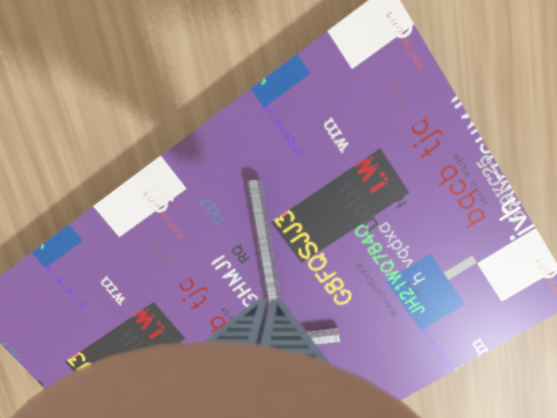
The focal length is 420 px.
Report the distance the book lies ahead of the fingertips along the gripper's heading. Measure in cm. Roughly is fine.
Approx. 5 cm.
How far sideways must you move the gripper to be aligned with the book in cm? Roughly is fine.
Right: 2 cm.
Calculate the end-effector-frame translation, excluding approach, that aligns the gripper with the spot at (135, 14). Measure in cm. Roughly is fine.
Left: 5 cm, then up: 8 cm.
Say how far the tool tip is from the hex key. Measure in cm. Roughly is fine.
Approx. 4 cm.
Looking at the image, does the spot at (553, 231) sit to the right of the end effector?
Yes.
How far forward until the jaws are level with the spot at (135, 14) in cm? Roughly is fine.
Approx. 6 cm.
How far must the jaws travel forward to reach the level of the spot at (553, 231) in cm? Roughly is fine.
Approx. 5 cm.
